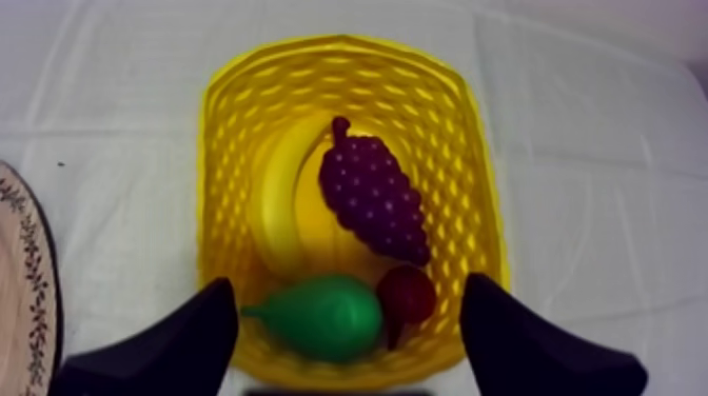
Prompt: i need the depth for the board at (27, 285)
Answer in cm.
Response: About 25.1 cm.

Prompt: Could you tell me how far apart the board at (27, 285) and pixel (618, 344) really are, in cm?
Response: About 55.1 cm.

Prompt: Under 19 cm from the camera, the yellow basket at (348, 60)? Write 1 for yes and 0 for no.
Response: 0

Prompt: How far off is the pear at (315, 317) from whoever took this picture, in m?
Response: About 0.229 m.

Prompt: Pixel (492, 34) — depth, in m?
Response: About 0.419 m.

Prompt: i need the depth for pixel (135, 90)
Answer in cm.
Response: About 32.6 cm.

